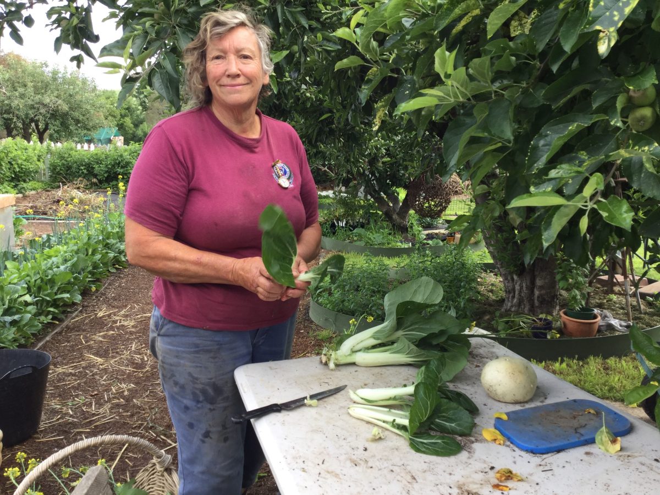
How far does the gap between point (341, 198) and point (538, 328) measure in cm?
627

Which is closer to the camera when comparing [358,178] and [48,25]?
[48,25]

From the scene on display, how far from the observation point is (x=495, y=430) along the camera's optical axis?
158 cm

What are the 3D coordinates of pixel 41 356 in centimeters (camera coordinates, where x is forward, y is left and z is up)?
(353, 192, -72)

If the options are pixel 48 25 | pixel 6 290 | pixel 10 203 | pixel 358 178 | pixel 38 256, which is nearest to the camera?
pixel 48 25

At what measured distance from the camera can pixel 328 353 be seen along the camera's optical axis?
2.03 meters

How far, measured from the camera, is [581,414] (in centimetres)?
164

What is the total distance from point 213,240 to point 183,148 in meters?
0.35

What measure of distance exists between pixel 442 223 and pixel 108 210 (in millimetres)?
6743

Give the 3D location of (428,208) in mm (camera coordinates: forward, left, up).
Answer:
(11266, -2101, 837)

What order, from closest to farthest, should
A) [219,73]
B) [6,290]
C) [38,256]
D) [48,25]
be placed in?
1. [219,73]
2. [48,25]
3. [6,290]
4. [38,256]

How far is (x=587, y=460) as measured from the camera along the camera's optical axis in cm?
142

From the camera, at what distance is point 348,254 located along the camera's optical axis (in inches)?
328

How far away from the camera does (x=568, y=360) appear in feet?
13.9

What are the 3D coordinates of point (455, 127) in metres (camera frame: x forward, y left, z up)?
(1.35, -0.32, 0.31)

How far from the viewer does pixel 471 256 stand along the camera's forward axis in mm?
6875

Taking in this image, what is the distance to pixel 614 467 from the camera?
139 centimetres

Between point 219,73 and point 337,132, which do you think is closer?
point 219,73

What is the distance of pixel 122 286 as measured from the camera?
23.0ft

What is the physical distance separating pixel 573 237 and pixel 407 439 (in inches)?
28.9

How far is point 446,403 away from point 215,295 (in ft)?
3.01

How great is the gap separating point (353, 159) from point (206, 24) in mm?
5196

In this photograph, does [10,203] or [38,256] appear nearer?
[38,256]
